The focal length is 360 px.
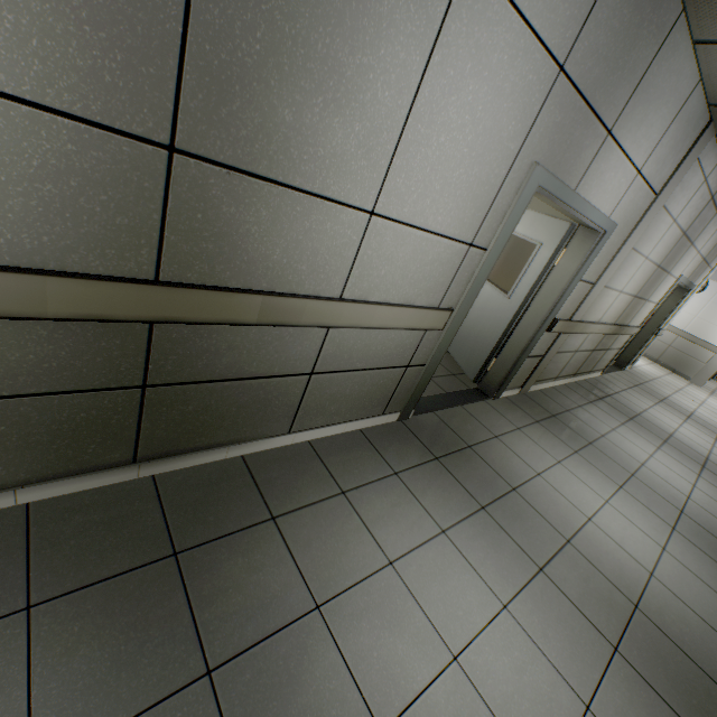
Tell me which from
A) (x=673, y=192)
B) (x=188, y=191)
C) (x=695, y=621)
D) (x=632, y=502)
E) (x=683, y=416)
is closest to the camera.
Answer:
(x=188, y=191)

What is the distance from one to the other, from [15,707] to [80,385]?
41.1 inches

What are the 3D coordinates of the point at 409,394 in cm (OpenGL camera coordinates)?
(44, -32, -311)

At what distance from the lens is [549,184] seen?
8.07 feet

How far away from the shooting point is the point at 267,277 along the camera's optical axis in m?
1.67

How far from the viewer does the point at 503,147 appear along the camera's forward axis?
2055 millimetres

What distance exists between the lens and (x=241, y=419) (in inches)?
83.5

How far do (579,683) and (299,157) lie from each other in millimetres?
2855

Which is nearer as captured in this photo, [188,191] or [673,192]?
[188,191]

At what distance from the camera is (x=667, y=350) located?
10.7 m

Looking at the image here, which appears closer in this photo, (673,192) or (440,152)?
(440,152)

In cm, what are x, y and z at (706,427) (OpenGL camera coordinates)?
(667, -132, -687)

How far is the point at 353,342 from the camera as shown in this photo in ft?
7.54

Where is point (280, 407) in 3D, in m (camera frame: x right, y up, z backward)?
(-0.49, -0.31, -2.26)

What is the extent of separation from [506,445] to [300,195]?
3.10m

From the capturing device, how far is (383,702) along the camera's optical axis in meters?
1.47

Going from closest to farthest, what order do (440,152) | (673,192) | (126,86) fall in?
(126,86)
(440,152)
(673,192)

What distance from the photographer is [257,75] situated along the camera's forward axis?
1.21m

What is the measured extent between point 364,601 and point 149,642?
37.0 inches

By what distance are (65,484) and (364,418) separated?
1888mm

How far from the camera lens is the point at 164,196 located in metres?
1.26

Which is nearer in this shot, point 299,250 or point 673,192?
point 299,250

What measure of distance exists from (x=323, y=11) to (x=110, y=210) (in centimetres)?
98
